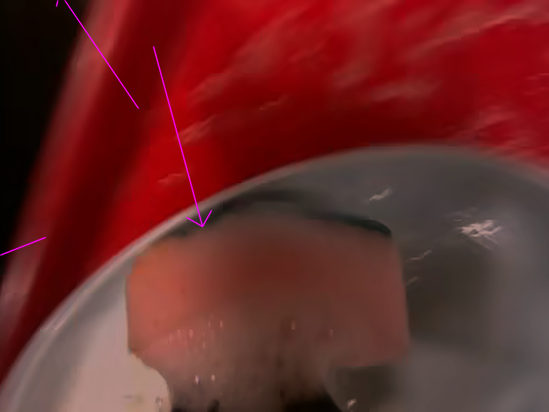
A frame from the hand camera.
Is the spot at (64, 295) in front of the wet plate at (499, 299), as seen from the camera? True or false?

true

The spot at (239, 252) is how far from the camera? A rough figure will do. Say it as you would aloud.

eighty millimetres

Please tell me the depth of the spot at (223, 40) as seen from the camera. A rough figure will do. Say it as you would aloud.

eighty-two millimetres

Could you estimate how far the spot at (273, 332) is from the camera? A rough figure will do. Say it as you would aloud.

seventy-six millimetres

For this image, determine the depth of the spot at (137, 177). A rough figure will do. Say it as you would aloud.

eighty-nine millimetres

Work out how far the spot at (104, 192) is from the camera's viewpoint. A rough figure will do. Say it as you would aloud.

eighty-eight millimetres

